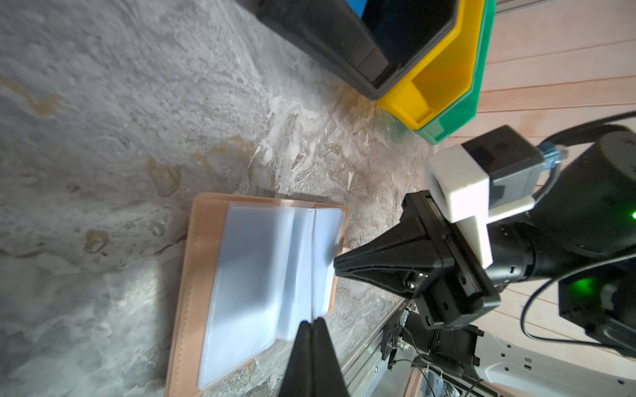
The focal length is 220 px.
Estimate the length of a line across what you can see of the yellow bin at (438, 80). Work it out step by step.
Physical size ≈ 12.6 cm
Edges: (401, 121), (481, 23)
Apparent size = √((481 − 401)² + (121 − 23)²) = 127 px
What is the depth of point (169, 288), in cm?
11.1
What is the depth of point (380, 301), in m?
0.379
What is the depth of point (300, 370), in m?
0.067
